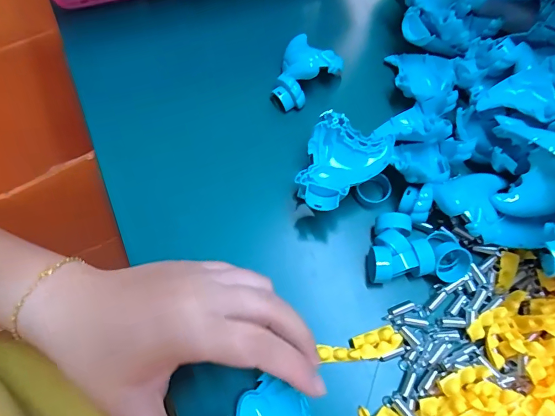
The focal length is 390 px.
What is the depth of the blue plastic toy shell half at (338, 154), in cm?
27.9
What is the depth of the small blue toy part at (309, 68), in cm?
33.5
